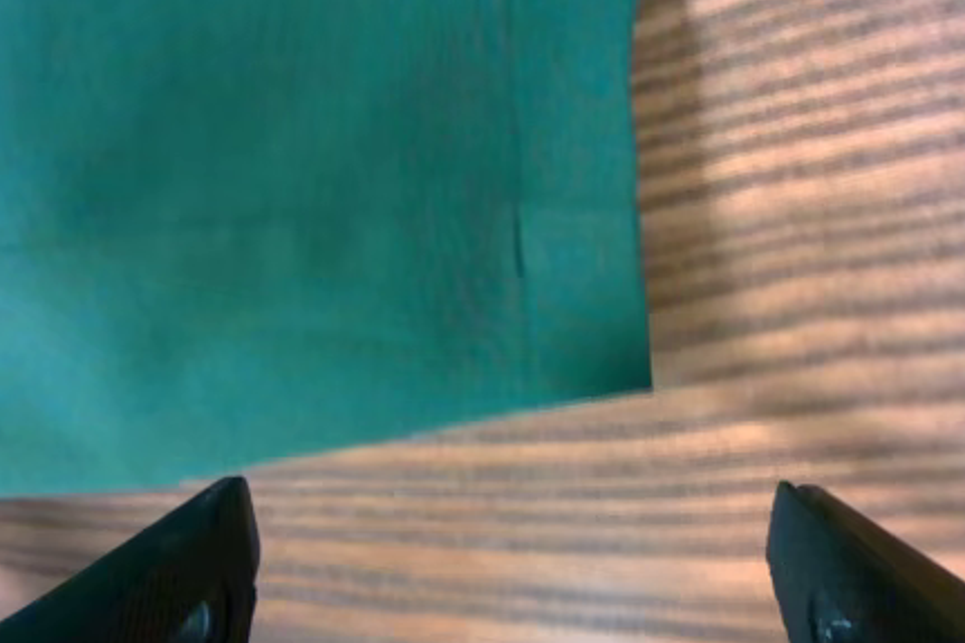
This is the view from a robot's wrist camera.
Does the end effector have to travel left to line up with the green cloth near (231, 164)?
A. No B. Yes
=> B.
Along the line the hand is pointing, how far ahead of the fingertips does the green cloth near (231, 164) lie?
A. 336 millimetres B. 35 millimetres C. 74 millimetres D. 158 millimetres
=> C.
